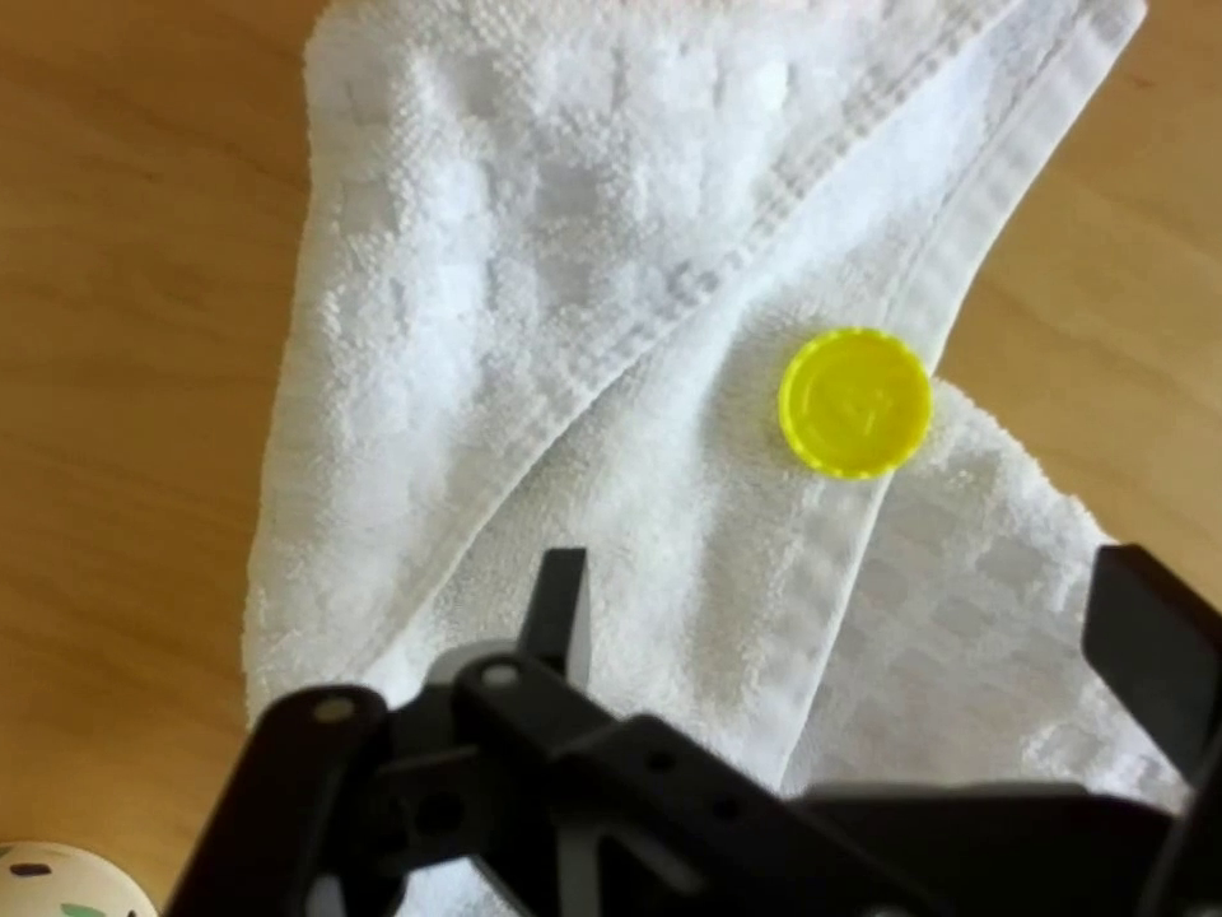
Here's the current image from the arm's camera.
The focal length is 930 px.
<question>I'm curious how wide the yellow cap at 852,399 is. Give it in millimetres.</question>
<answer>Approximately 31 mm.</answer>
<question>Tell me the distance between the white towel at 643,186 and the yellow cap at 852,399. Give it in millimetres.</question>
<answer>Approximately 62 mm.</answer>
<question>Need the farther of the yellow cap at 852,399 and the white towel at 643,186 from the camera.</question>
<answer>The yellow cap.</answer>
